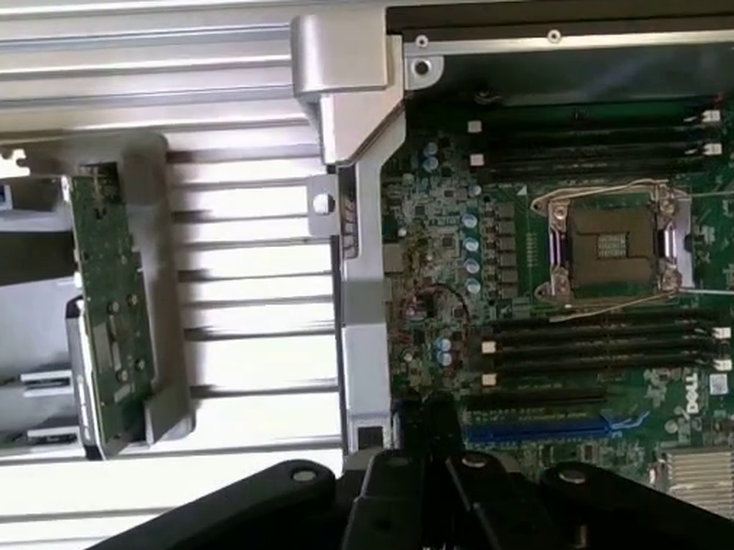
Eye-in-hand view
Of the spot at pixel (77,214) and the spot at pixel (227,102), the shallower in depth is the spot at pixel (77,214).
